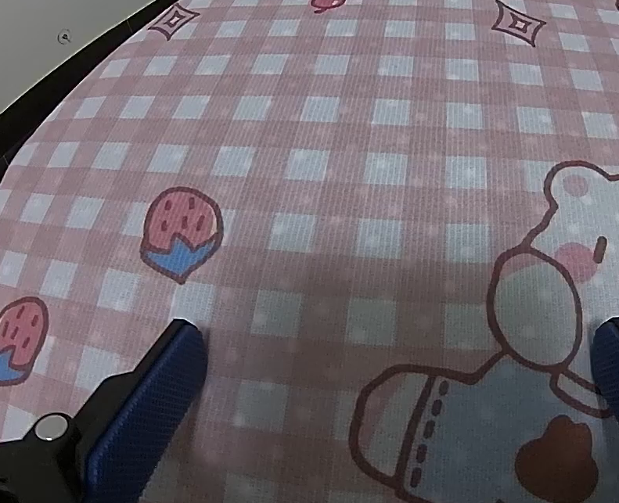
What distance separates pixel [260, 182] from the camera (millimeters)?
Around 144 millimeters
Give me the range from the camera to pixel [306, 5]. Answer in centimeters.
Around 19.1 centimeters
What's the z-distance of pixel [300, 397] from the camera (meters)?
Around 0.111 meters
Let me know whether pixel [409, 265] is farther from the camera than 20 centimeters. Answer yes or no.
No
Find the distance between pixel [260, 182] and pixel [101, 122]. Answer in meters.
Around 0.076 meters
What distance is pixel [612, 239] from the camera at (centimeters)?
Around 11.7 centimeters
